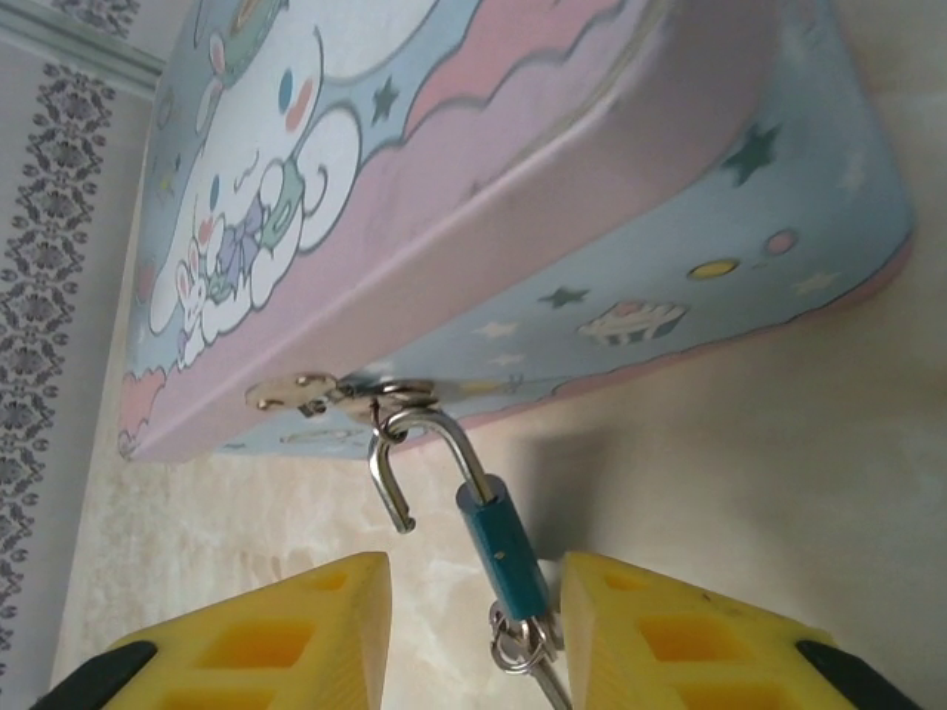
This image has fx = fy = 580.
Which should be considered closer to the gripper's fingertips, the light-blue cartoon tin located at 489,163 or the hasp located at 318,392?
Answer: the hasp
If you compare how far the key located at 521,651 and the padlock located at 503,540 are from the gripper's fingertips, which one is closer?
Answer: the padlock
